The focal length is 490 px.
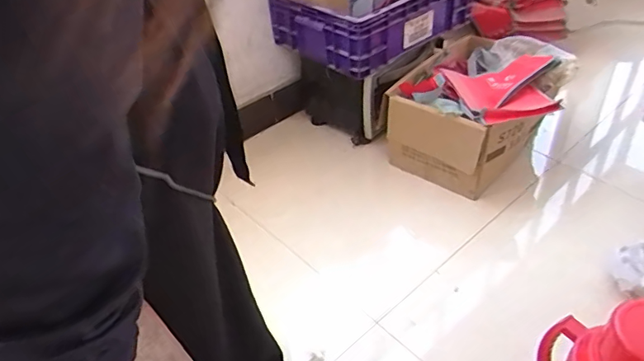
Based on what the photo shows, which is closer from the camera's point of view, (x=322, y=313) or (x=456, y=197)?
(x=322, y=313)

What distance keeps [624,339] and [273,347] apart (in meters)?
0.519

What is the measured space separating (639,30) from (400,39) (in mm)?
1408

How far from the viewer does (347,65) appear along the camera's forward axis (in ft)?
4.392

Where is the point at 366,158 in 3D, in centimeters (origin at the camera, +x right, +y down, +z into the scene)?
(14.3, -7.1, 159.5)

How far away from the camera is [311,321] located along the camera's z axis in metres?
1.104

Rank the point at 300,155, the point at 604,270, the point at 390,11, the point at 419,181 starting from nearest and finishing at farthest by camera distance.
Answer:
the point at 604,270 < the point at 390,11 < the point at 419,181 < the point at 300,155

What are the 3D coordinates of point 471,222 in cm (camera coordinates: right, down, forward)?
(42.1, 11.8, 139.2)

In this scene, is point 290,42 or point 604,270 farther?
point 290,42

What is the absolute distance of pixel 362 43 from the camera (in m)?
1.311

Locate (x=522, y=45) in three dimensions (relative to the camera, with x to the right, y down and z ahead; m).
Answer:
(0.582, -0.392, 1.431)

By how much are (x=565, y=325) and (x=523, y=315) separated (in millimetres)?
392

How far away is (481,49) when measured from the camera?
148.2 centimetres

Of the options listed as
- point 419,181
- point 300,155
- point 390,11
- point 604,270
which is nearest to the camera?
point 604,270

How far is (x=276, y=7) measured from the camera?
149.7 cm

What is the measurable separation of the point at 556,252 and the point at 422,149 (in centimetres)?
43.5

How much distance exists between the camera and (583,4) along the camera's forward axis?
1.879 meters

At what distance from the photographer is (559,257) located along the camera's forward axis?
122.4cm

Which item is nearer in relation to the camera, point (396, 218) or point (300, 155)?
point (396, 218)

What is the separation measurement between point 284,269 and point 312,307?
0.136 m

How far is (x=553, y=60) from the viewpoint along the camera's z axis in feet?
4.437

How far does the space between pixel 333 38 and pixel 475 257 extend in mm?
753

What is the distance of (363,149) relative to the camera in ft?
5.230
